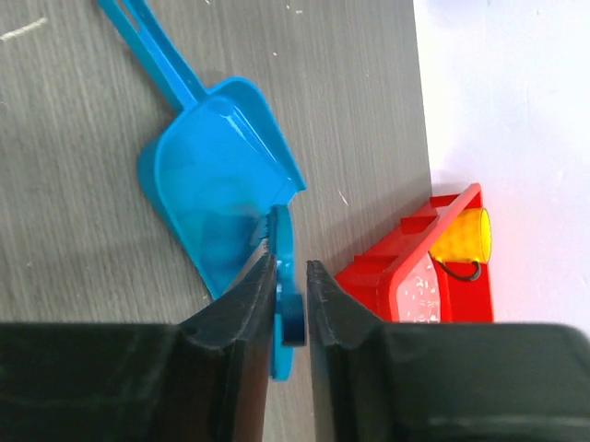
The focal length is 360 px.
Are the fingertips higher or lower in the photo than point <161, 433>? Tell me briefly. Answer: In the photo, the fingertips appear higher than point <161, 433>.
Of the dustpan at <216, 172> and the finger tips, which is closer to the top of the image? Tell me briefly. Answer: The dustpan at <216, 172> is nearer the top of the image than the finger tips.
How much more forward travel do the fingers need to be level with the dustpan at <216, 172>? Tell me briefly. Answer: 102 millimetres from the fingertips.
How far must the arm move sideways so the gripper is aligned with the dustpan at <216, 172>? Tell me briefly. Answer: 53 millimetres left or so.
